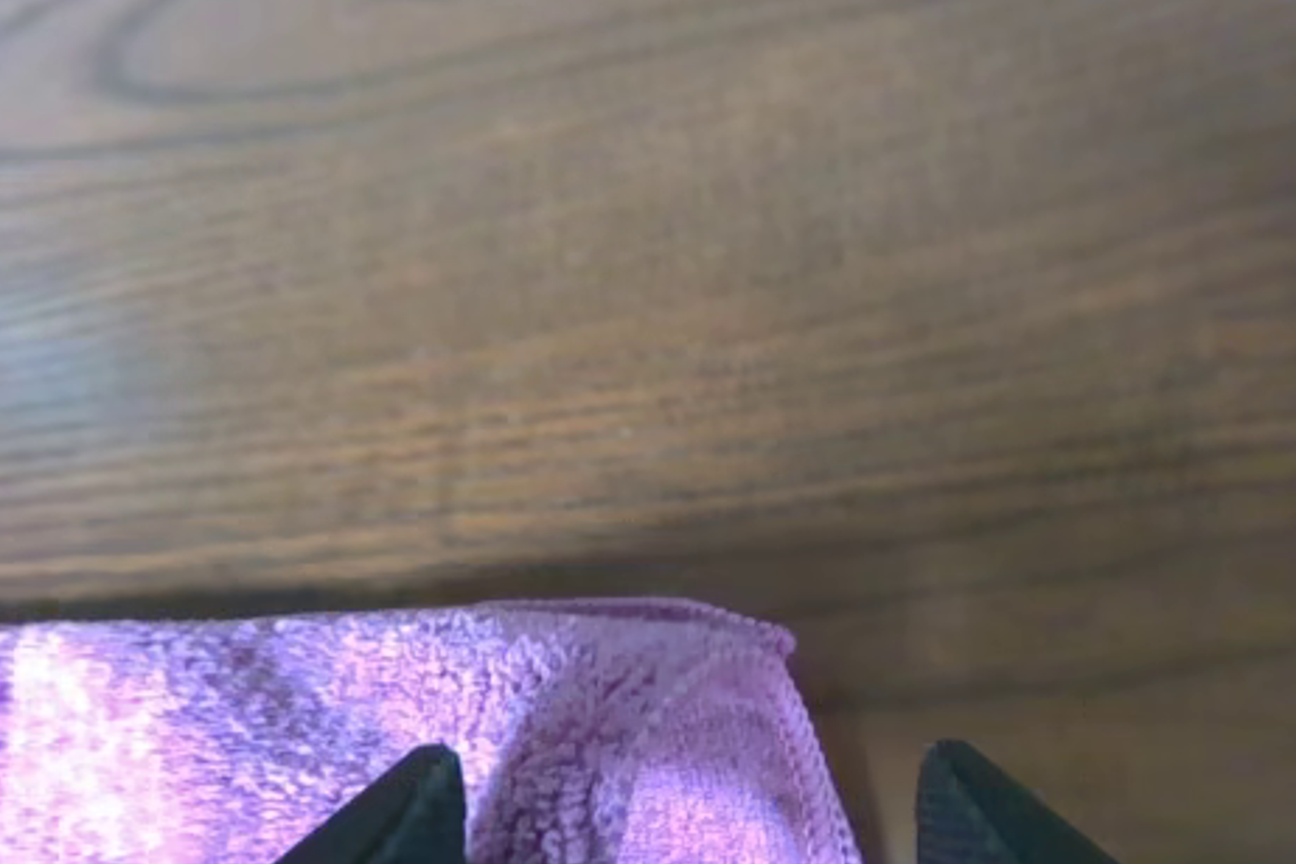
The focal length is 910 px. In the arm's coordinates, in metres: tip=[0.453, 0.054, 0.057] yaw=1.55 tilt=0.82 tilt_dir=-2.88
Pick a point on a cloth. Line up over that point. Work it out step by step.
Cloth: pixel (60, 775)
Where the gripper would land: (763, 815)
Gap right in the picture ≈ -0.139 m
Gap up in the picture ≈ 0.006 m
Picture right, in the arm's axes = (cos(yaw), sin(yaw)) = (cos(1.55), sin(1.55)) = (0.021, 1.000)
Picture up, in the arm's axes = (-sin(yaw), cos(yaw)) = (-1.000, 0.021)
Move = gap right × picture right + gap up × picture up = -0.139 × (0.021, 1.000) + 0.006 × (-1.000, 0.021) = (-0.009, -0.139) m
New position = tip + move = (0.453, 0.054) + (-0.009, -0.139) = (0.444, -0.085) m
Distance to move = √((-0.009)² + (-0.139)²) = 0.139 m
Lined up already (within 0.02 m)? 0.139 ≥ 0.02, so no
